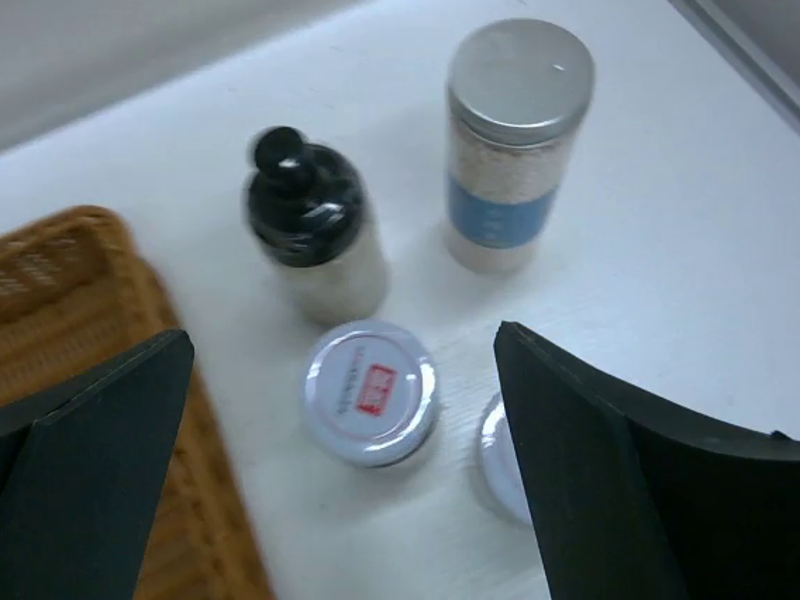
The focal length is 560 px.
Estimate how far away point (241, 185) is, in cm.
40.5
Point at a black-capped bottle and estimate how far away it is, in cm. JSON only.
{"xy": [311, 223], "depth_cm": 25.2}
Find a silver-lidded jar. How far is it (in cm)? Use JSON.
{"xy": [521, 75], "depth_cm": 22.7}
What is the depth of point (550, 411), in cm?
10.7
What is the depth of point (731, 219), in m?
0.34
